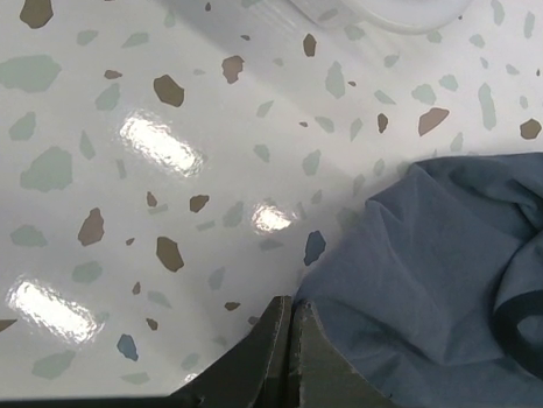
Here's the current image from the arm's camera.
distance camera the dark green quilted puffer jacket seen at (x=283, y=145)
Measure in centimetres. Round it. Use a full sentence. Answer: I can't answer that: there isn't a dark green quilted puffer jacket in the photo.
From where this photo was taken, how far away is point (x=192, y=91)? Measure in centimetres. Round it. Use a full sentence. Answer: Point (x=192, y=91) sits 27 centimeters from the camera.
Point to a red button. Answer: I can't see the red button here.
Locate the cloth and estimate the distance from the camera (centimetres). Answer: (x=463, y=265), 29 centimeters
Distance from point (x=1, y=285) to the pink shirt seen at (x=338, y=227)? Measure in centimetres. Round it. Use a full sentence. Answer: There isn't a pink shirt in this view.
